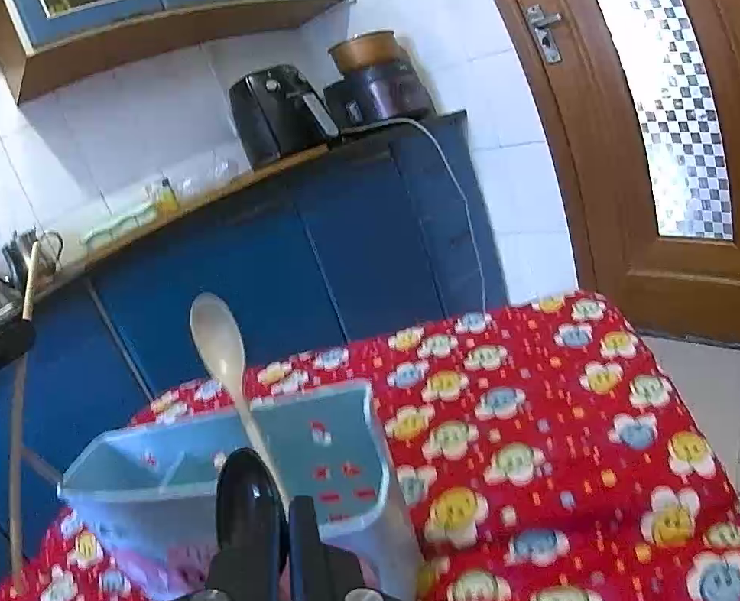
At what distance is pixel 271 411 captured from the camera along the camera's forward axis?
23.7cm

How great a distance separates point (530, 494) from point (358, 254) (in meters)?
0.930

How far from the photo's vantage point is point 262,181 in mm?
945

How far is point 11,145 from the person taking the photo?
95.4cm

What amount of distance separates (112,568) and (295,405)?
0.806ft

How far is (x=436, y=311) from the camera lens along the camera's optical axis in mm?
1382

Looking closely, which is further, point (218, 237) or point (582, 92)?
point (582, 92)

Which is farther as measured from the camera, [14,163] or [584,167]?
[584,167]

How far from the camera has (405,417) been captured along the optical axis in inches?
14.45

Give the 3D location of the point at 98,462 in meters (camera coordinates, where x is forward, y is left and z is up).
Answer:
(0.251, 0.173, -0.101)

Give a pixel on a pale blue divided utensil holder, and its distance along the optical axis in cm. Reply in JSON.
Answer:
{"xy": [343, 429], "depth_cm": 23.5}

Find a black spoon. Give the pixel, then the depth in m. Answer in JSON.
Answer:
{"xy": [251, 491], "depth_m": 0.109}

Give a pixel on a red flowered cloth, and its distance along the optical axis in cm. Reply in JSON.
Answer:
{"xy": [546, 472], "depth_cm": 26.2}

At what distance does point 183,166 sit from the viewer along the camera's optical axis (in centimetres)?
131.9

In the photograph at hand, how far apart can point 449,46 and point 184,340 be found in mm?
1228

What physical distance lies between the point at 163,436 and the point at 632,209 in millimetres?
1404

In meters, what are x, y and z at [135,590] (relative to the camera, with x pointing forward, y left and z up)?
(0.271, 0.172, -0.216)

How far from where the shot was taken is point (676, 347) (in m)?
1.246

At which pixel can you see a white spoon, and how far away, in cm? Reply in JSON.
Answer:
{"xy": [218, 337], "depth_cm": 25.1}

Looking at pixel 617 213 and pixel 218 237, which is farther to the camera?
pixel 617 213

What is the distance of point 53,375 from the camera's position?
64.1 cm
